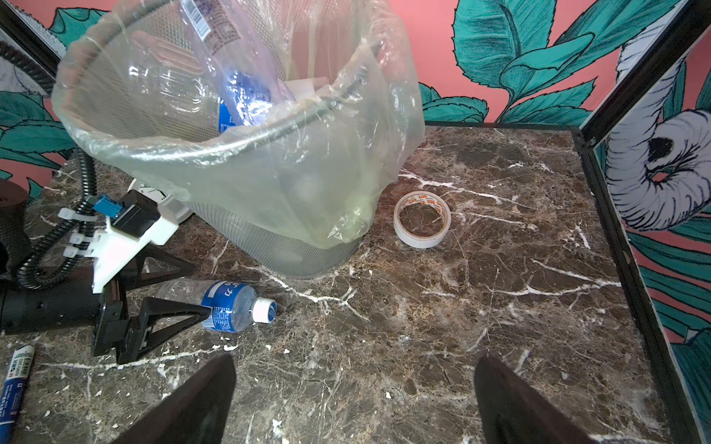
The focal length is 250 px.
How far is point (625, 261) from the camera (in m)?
0.383
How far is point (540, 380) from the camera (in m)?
0.314
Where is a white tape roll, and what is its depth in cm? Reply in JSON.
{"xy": [418, 198], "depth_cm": 43.6}
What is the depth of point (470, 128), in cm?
51.9
